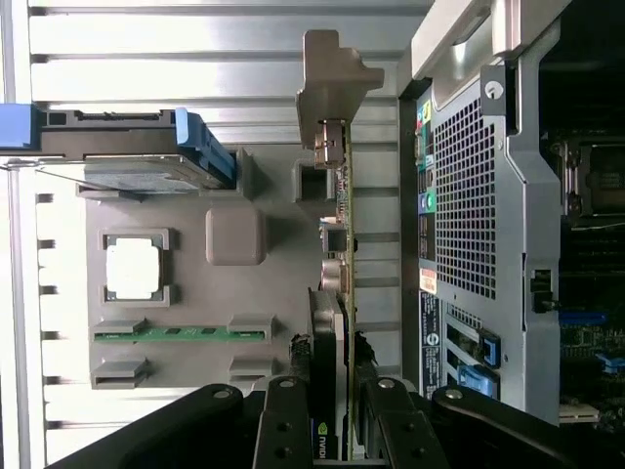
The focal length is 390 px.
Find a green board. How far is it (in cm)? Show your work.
Position in the image: (191, 332)
Endpoints: (95, 334), (264, 334)
Size in pixels = 264 - 95 = 169 px
Real size ≈ 13.5 cm
Depth = focal length · real size / size in pixels = 390 · 13.5 / 169 = 31.2 cm
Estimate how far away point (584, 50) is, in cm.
29.1
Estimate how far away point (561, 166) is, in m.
0.32
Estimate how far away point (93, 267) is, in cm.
32.7
